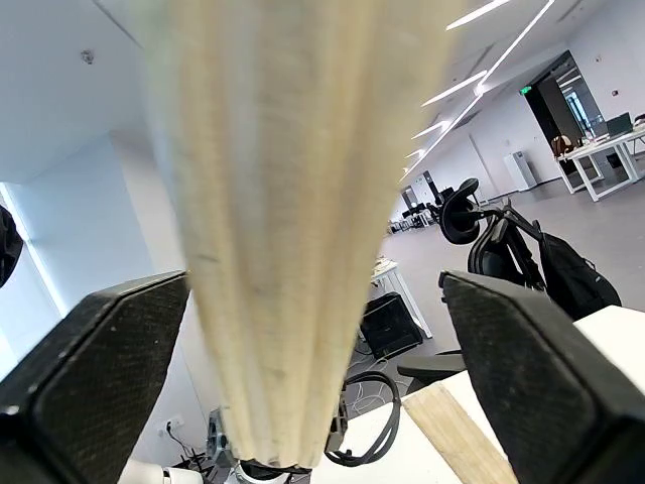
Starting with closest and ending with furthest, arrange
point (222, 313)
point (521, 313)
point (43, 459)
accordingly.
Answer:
point (43, 459) < point (521, 313) < point (222, 313)

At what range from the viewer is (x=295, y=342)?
8.3 cm

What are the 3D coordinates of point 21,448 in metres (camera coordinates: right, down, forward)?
(-0.042, 0.026, 0.042)

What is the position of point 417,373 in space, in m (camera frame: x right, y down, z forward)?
(0.293, 0.334, 0.911)

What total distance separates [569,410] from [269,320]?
63 mm

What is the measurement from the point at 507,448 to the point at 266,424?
0.248 ft

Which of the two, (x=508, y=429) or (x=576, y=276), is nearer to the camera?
(x=508, y=429)

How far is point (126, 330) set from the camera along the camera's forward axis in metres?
0.07

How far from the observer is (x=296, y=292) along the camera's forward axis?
7.8cm

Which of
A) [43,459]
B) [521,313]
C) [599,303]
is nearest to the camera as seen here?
[43,459]

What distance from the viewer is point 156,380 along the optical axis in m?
0.08

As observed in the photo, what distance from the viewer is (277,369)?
9.0 cm

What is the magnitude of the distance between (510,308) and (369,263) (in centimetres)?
3.3

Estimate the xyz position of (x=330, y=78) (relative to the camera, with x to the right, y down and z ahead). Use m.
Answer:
(0.002, -0.030, 0.050)

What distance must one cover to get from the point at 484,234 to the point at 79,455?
0.97 m

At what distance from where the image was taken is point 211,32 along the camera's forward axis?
47 mm

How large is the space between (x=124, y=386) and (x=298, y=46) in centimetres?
7.3

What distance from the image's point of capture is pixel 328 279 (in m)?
0.08

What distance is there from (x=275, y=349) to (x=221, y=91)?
0.06m

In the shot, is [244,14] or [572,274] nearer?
[244,14]

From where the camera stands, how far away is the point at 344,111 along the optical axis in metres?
0.05

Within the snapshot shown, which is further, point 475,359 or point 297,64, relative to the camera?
point 475,359

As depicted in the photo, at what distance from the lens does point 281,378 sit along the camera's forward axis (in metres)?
0.09
